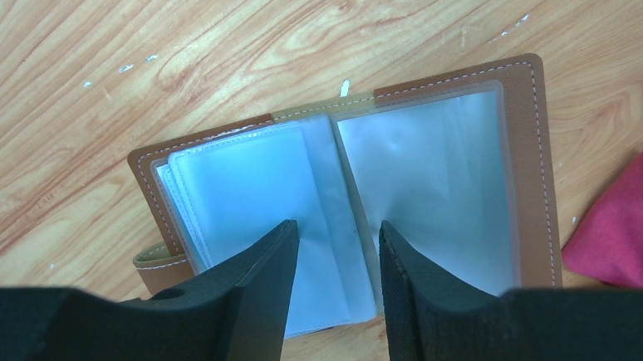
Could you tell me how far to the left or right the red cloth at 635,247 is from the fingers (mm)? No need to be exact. right by 125
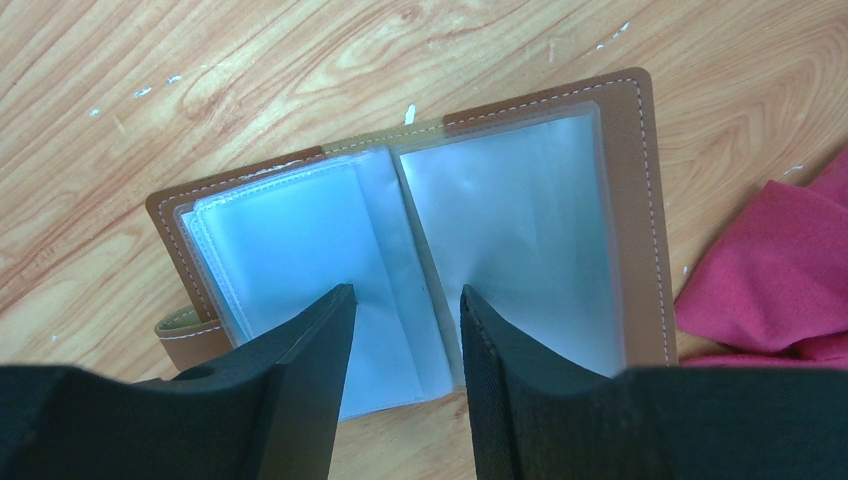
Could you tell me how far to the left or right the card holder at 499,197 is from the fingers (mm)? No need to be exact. right by 29
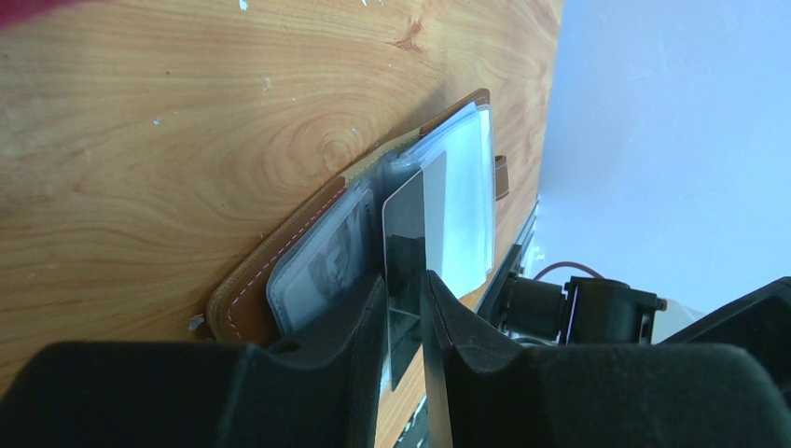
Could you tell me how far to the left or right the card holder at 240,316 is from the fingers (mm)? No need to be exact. left by 35
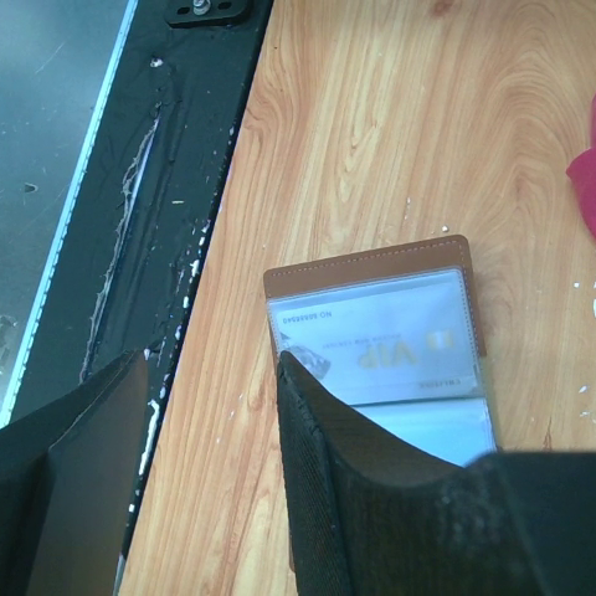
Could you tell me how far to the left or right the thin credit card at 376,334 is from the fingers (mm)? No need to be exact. right by 78
